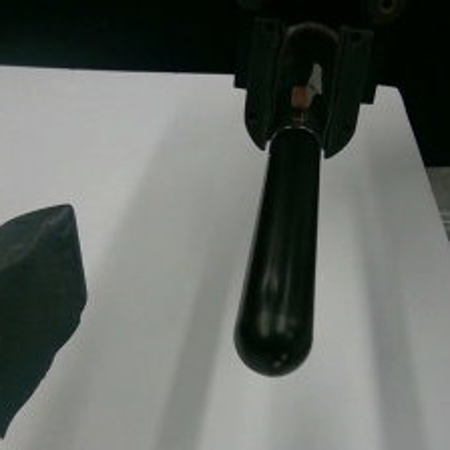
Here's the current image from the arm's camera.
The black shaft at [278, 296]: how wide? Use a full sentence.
The black shaft at [278, 296] has a width of 1.5 cm.
